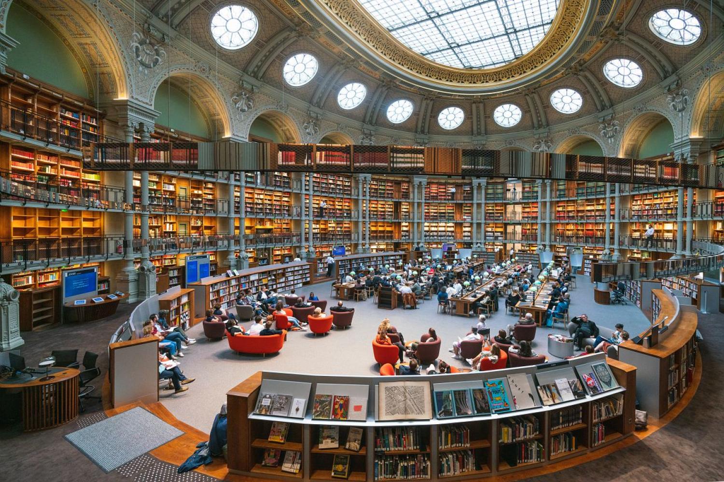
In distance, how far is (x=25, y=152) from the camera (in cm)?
1084

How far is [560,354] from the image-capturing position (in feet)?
27.0

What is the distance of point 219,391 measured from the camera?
6.36 meters

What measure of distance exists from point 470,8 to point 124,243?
1877 cm

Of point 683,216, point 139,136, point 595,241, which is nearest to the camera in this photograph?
point 139,136

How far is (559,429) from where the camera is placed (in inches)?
171

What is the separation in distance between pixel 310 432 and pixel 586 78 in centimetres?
2570

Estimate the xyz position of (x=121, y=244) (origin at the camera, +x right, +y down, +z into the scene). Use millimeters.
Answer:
(-9051, 118, 13461)

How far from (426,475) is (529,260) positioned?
84.8 feet

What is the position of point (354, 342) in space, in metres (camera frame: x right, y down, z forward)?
(-0.21, 2.65, 9.27)

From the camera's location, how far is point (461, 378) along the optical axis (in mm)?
4152

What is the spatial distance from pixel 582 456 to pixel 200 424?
5158 mm

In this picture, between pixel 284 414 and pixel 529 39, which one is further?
pixel 529 39

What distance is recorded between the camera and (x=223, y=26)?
1608cm

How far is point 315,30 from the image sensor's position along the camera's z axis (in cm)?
1750

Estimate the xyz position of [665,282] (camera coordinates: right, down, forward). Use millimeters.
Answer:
(13200, 1814, 15547)

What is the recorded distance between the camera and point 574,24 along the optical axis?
1752cm

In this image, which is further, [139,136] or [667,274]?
[139,136]

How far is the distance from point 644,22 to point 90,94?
23.4 meters

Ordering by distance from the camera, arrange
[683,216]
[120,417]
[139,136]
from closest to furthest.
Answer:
1. [120,417]
2. [139,136]
3. [683,216]

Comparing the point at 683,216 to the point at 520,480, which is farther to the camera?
the point at 683,216

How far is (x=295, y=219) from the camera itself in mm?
22625

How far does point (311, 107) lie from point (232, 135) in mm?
6366
